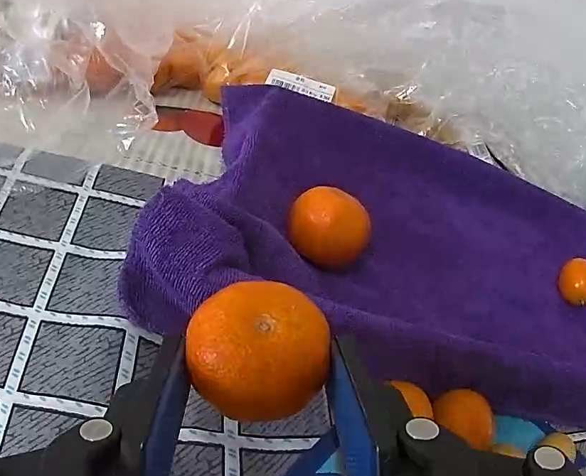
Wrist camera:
Give me the depth of the small kumquat @ (x=576, y=280).
=> 27.2cm
Give me the depth of the spot at pixel (x=439, y=342).
=> 16.6cm
Give me the depth of the purple towel @ (x=443, y=254).
=> 27.4cm
Give me the depth of the mandarin @ (x=329, y=226).
=> 20.5cm
